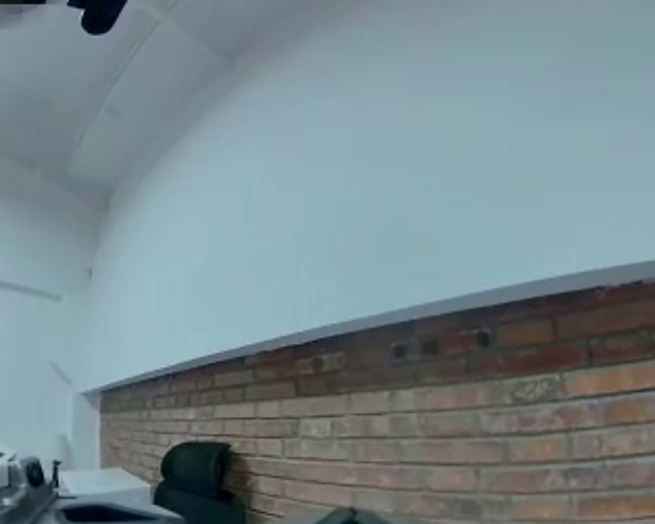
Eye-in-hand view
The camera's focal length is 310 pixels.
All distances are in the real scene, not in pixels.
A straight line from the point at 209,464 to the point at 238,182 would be 88.1 centimeters long.
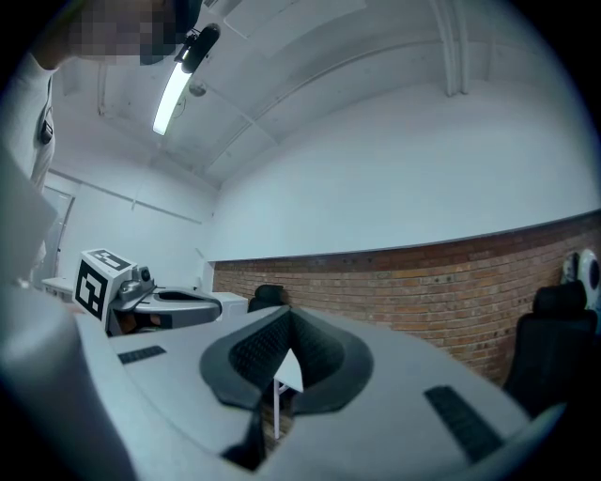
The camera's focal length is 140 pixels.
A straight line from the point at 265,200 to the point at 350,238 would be 105.6 centimeters long.
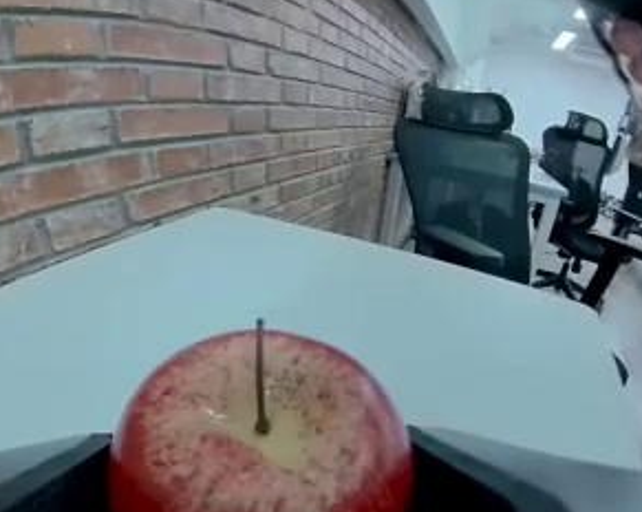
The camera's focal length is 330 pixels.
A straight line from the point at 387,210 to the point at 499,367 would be 149.7 centimeters long.
